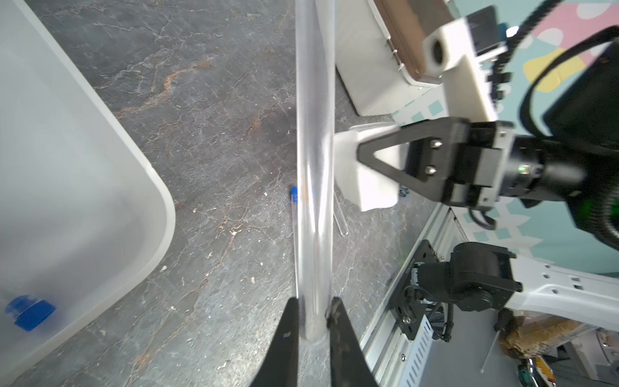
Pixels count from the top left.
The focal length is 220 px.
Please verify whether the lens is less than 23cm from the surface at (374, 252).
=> no
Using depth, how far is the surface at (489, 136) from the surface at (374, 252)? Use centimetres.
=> 26.0cm
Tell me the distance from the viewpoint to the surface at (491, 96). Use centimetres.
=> 18.2cm
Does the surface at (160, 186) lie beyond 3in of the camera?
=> yes
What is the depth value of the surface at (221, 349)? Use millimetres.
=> 207mm
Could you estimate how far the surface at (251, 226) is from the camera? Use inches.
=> 10.4in
